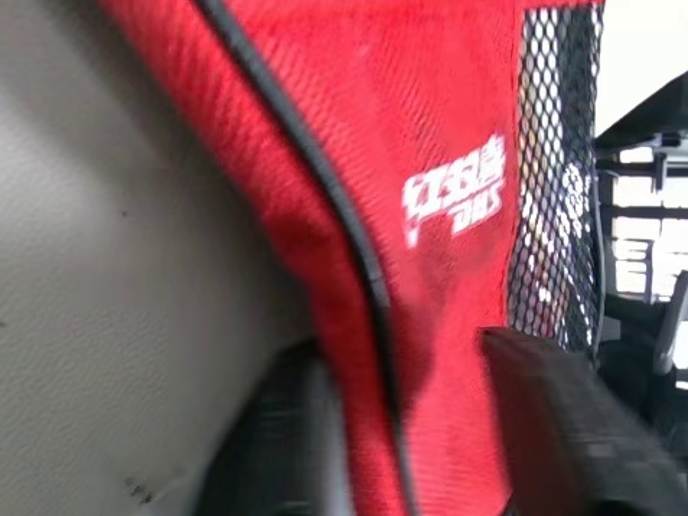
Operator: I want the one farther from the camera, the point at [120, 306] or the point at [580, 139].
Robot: the point at [580, 139]
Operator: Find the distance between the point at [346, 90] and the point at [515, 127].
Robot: about 2.9 inches
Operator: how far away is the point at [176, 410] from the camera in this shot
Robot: about 3.6 inches
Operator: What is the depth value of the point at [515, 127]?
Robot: about 5.6 inches
